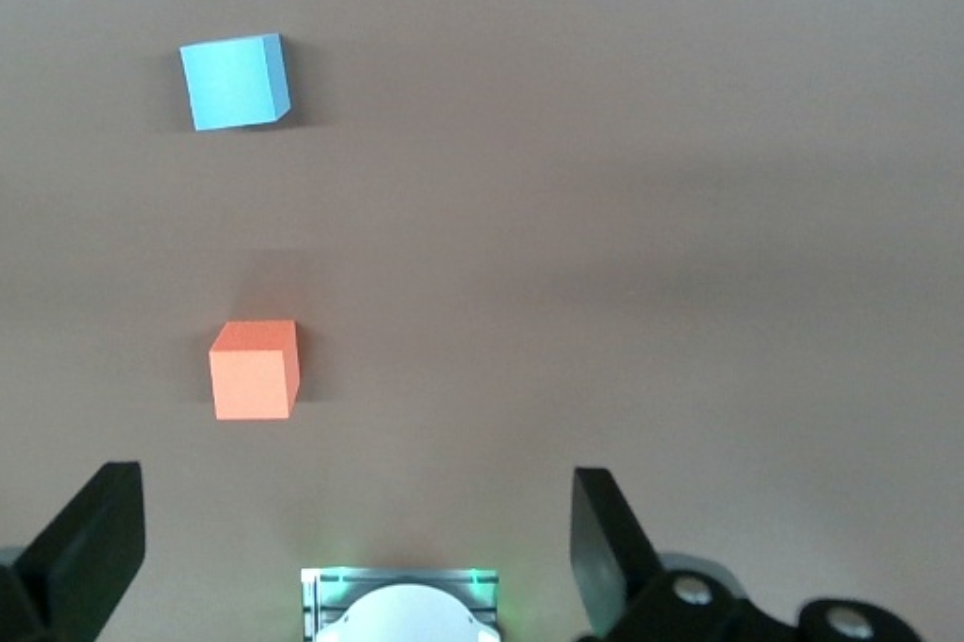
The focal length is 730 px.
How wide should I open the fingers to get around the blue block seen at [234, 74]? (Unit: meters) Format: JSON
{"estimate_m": 0.069}
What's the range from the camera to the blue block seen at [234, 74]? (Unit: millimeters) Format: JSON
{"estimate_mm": 516}
